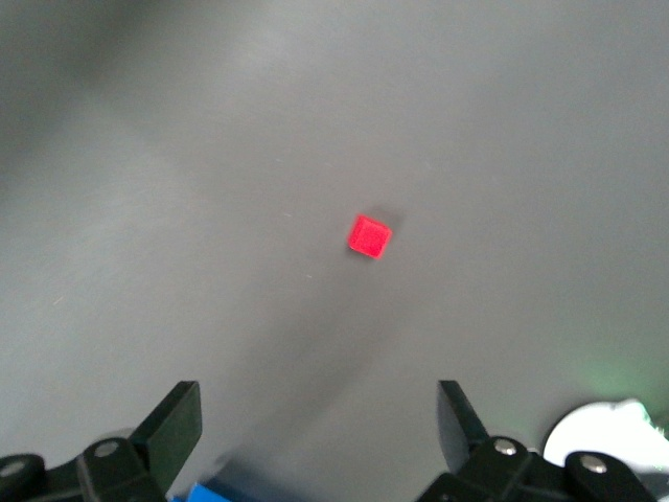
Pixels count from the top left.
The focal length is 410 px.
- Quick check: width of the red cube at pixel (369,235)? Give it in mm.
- ~45 millimetres
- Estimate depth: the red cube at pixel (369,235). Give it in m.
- ~0.452 metres
